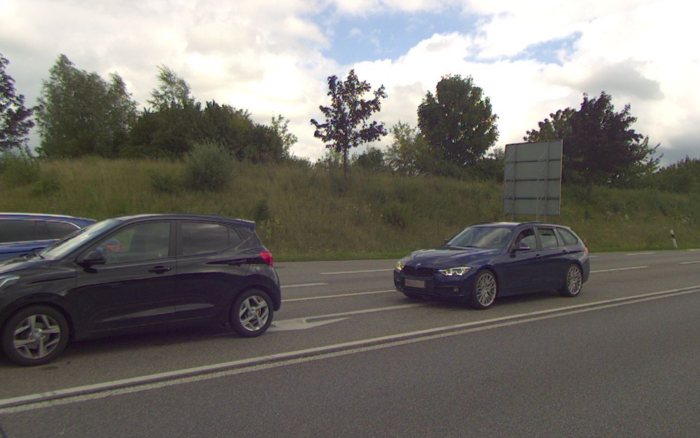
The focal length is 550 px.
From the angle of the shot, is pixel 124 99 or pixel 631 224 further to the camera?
pixel 124 99

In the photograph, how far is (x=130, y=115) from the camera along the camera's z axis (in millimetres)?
36939

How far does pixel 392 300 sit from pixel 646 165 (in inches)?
2447

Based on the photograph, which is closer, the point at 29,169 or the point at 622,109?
the point at 29,169

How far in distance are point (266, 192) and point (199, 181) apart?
10.6 ft

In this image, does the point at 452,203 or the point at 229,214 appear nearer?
the point at 229,214

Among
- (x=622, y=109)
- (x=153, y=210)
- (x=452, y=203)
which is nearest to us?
(x=153, y=210)

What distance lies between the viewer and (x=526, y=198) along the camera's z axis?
31370 millimetres

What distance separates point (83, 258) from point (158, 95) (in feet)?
108

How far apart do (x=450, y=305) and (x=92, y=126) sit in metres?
38.0

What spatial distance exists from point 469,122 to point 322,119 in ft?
53.4

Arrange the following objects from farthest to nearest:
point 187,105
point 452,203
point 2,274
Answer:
point 187,105 > point 452,203 > point 2,274

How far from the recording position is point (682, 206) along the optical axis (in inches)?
1872

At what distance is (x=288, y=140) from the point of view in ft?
121

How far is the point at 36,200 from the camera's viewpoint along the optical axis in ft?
77.4

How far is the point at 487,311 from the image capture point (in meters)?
8.70

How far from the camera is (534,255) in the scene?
1039 centimetres

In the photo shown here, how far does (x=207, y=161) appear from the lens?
1049 inches

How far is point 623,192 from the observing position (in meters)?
45.0

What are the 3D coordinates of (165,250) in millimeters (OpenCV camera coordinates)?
(-2113, 341, 6247)

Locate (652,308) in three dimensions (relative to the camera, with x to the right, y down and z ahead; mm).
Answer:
(4988, 1418, 9341)

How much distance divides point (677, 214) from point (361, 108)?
2991 cm

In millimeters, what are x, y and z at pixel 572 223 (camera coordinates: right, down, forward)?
(13890, 271, 35049)
